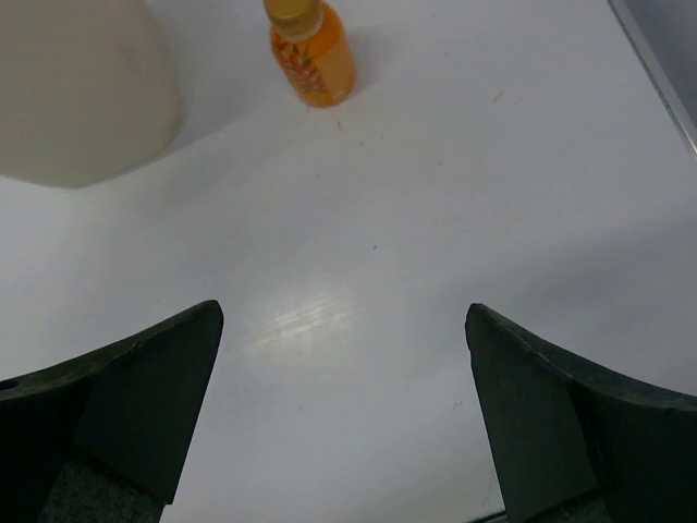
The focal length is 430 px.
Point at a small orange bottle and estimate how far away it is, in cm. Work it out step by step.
Pixel: (310, 48)
Edge pixels: (276, 60), (346, 37)
Size in pixels = √((346 - 276)² + (60 - 37)²) = 74 px
Physical size ≈ 5.8 cm
Depth = focal length × physical size / size in pixels = 430 × 5.8 / 74 = 33.7 cm
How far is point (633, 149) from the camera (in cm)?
36.6
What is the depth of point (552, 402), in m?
0.083
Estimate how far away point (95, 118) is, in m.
0.333
